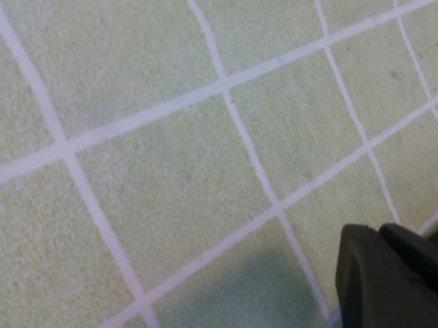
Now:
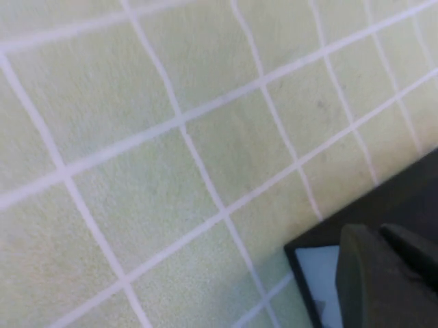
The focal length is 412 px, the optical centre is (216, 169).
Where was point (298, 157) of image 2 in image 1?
[369, 138]
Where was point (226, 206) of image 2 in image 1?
[280, 198]
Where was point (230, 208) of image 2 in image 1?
[285, 201]
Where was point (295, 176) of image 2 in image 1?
[366, 162]
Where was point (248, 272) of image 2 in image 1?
[309, 288]
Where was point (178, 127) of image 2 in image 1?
[221, 94]
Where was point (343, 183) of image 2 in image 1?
[422, 174]
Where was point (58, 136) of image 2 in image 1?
[57, 96]
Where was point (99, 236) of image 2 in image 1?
[113, 238]
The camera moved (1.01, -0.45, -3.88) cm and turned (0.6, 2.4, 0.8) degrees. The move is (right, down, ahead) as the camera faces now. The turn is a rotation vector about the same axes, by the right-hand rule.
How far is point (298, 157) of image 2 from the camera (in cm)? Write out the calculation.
Same point in image 1: (369, 138)
Lens distortion: small
Corrected for the turn = (369, 138) rotated by (-0.6, -2.4, -0.8) degrees = (349, 141)
Disparity in x = 349 - 298 = 51 px
Pixels from centre = 349 - 216 = 133 px
Depth = (focal length * move right - pixels from centre * move ahead) / disparity = (412 * 1.01 - 133 * (-3.88)) / 51 = (416.12 - (-516.04)) / 51 = 932.16 / 51 = 18.3 cm
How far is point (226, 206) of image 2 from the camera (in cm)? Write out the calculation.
Same point in image 1: (280, 198)
Lens distortion: small
Corrected for the turn = (280, 198) rotated by (-0.6, -2.4, -0.8) degrees = (263, 201)
Disparity in x = 263 - 226 = 37 px
Pixels from centre = 263 - 216 = 47 px
Depth = (focal length * move right - pixels from centre * move ahead) / disparity = (412 * 1.01 - 47 * (-3.88)) / 37 = (416.12 - (-182.36)) / 37 = 598.48 / 37 = 16.2 cm
